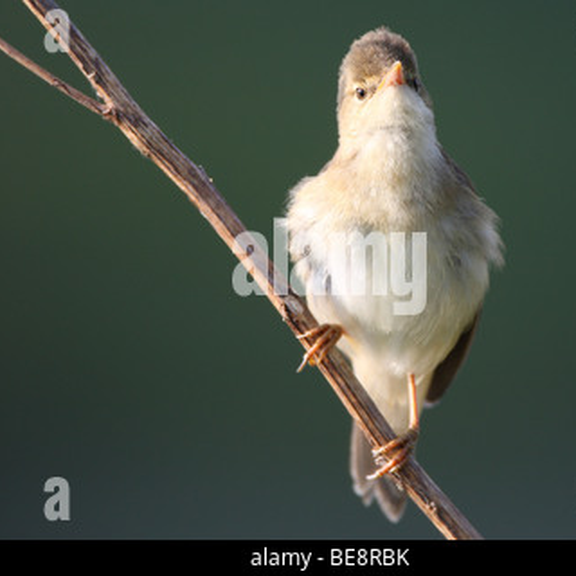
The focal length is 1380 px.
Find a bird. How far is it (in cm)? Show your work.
Pixel: (382, 229)
Endpoints: (382, 27), (396, 521)
Size in pixels = sqrt((396 - 382)^2 + (521 - 27)^2) = 494 px
Real size ≈ 11.5 cm
Depth = focal length * real size / size in pixels = 1380 * 11.5 / 494 = 32.1 cm
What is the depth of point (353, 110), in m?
0.319
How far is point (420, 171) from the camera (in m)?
0.316
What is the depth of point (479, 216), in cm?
33.3
